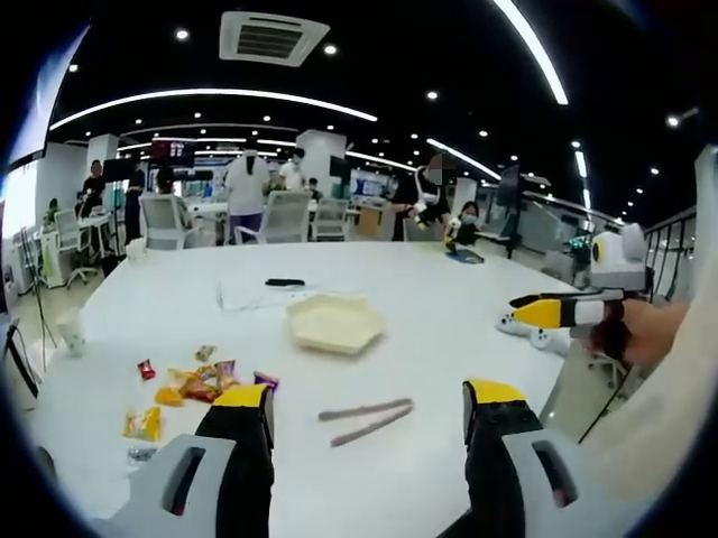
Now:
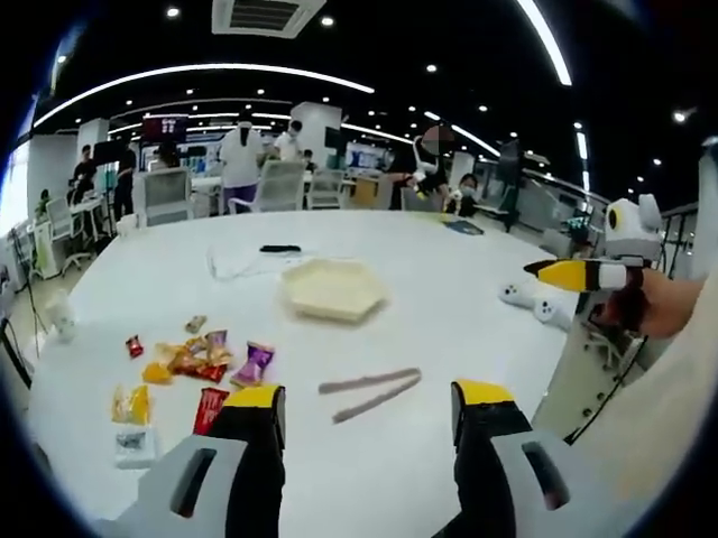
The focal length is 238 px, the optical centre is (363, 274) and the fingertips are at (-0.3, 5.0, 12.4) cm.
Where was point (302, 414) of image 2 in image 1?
[303, 437]
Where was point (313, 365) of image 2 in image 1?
[314, 395]
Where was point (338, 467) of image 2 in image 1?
[334, 486]
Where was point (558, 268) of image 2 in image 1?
[534, 307]
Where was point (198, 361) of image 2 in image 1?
[207, 387]
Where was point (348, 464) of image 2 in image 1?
[344, 483]
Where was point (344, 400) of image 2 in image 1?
[342, 427]
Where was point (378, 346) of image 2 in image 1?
[375, 378]
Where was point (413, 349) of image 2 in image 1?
[408, 380]
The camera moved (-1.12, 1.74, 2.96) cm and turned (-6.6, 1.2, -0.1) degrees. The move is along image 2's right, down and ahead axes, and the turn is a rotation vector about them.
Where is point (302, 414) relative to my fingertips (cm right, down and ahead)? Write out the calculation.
Match in image 1: (303, 437)
Lens distortion: too large to triangulate
Depth by eye ≈ 23.8 cm
Right of the camera ≈ -7.2 cm
Down from the camera ≈ 16.3 cm
From the fingertips = (right, down, depth) - fingertips = (-7.2, 16.3, 23.8) - (-0.3, 5.0, 12.4) = (-6.9, 11.3, 11.4) cm
Between the fingers? no
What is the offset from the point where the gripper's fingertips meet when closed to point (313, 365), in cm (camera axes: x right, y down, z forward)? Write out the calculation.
Match in image 1: (314, 395)
Lens distortion: too large to triangulate
Depth by eye ≈ 31.1 cm
Right of the camera ≈ -7.0 cm
Down from the camera ≈ 12.8 cm
From the fingertips = (right, down, depth) - fingertips = (-7.0, 12.8, 31.1) - (-0.3, 5.0, 12.4) = (-6.7, 7.8, 18.7) cm
Between the fingers? no
